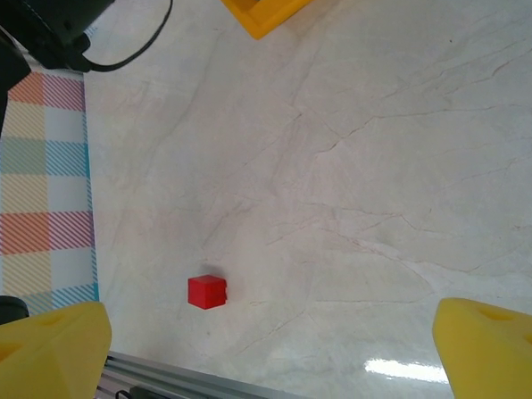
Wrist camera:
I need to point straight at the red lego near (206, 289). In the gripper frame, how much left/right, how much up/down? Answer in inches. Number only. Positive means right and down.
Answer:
-2.8, 8.9
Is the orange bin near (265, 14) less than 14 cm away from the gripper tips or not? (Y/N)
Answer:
N
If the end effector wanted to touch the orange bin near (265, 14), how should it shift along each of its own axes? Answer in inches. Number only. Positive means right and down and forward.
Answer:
-0.1, -2.8, 12.5
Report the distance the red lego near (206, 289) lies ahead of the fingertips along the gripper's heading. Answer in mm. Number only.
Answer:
255
